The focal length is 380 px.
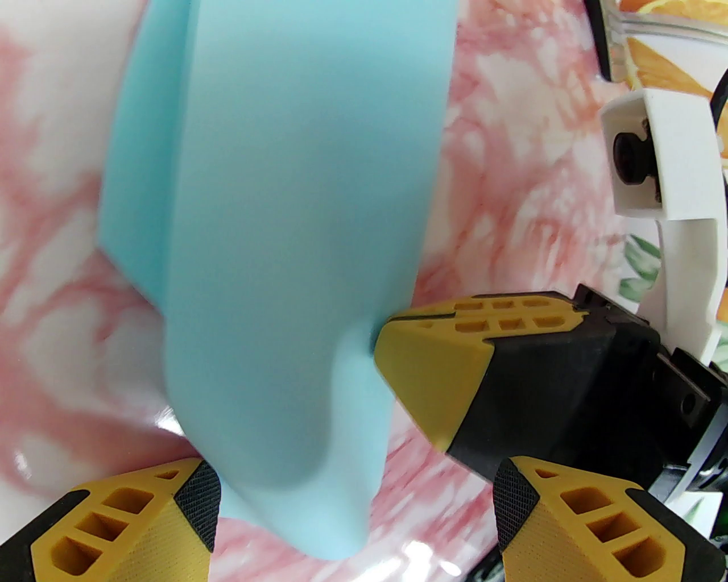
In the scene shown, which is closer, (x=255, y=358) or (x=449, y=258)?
(x=255, y=358)

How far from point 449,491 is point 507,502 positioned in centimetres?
13.5

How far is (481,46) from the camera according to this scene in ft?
0.432

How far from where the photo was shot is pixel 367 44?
9.5 cm

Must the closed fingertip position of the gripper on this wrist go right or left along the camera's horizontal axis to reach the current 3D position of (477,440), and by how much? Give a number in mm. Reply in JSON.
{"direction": "right", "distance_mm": 40}

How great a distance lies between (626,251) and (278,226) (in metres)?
0.620

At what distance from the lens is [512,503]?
80mm

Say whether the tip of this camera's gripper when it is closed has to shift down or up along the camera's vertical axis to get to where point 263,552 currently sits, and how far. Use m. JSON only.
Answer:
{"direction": "down", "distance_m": 0.050}

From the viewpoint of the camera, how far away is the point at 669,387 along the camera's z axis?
0.256 ft

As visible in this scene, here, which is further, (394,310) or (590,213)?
(590,213)

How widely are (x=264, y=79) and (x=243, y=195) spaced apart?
29mm

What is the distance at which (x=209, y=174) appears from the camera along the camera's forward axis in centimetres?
7.8

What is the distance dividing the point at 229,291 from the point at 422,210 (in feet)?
0.230

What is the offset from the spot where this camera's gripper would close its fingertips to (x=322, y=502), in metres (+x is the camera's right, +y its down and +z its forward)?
(-0.006, 0.032, 0.035)

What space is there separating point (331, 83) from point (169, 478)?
4.29 inches

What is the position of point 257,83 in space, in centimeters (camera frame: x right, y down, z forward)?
(-2.2, -5.0, 7.9)

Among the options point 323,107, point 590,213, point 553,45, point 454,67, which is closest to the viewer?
point 323,107

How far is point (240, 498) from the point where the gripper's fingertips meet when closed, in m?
0.036

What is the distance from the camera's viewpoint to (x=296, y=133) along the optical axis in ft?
0.292

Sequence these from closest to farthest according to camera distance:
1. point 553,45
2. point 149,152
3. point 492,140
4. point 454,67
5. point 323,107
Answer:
point 149,152
point 323,107
point 454,67
point 492,140
point 553,45

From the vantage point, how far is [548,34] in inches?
6.98

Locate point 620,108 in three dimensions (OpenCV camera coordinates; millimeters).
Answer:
(87, -60, 88)

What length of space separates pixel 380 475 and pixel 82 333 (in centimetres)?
12.5

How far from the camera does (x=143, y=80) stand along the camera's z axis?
61 millimetres

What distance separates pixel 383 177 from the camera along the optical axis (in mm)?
111

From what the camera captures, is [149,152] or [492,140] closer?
[149,152]

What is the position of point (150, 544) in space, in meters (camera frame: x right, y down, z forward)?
(-0.040, 0.050, 0.055)
